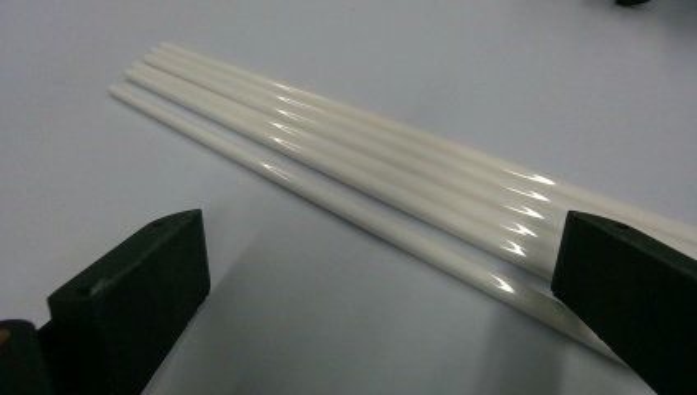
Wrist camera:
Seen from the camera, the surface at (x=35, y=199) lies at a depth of 11.2 cm.
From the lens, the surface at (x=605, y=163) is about 12.4 cm away.
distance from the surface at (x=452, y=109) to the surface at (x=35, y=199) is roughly 14.4 cm
